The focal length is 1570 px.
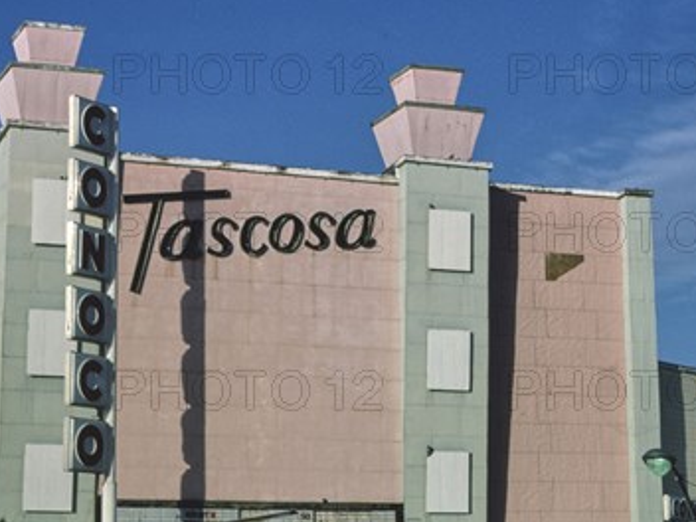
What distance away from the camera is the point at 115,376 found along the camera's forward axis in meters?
59.1

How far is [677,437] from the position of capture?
74032 mm

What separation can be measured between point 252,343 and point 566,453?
1524 centimetres

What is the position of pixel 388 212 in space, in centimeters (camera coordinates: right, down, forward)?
(174, -208, 6775)

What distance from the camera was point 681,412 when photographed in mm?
74564

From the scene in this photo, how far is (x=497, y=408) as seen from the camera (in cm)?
6896

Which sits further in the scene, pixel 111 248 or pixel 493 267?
pixel 493 267

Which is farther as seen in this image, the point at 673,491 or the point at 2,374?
the point at 673,491

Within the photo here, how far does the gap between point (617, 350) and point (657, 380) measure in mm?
2189

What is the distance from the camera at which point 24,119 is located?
62.7 metres

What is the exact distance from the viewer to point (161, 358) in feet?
206

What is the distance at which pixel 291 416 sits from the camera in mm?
64907

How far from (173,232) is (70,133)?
6361 mm

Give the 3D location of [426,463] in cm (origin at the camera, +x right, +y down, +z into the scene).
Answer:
(329, 853, 6601)

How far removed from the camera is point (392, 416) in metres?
66.6

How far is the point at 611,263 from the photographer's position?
71666 millimetres

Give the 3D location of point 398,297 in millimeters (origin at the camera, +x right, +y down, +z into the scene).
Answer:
(2158, 1568, 67313)

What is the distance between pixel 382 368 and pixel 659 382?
1408 centimetres

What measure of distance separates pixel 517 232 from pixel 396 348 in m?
8.23

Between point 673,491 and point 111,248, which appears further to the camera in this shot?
point 673,491

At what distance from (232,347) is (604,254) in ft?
60.2
